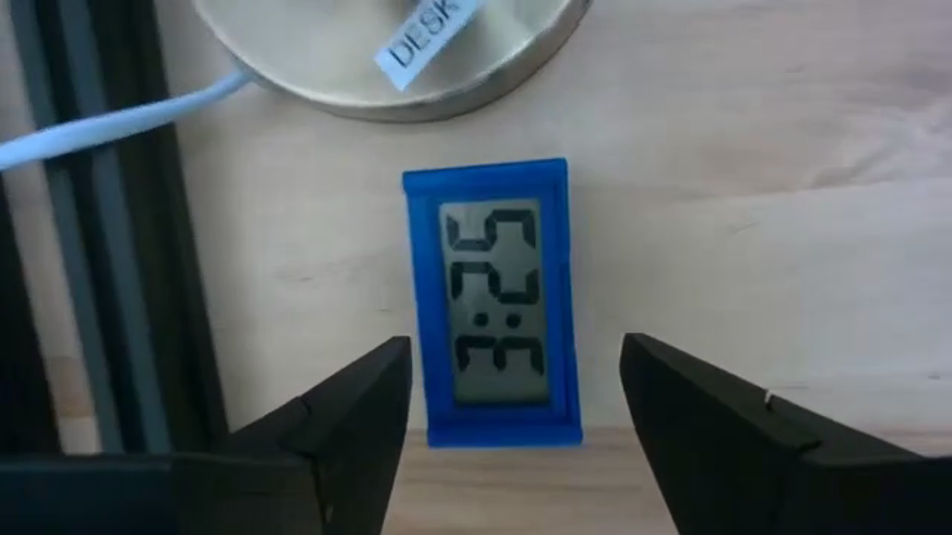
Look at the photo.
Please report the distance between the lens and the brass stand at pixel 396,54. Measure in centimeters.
10.5 cm
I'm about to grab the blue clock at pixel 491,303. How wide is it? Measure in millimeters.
35 mm
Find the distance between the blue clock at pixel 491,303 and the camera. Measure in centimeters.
10.8 cm
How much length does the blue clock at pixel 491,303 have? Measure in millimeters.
63 mm
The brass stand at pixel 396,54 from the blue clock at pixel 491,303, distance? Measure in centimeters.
5.9 cm
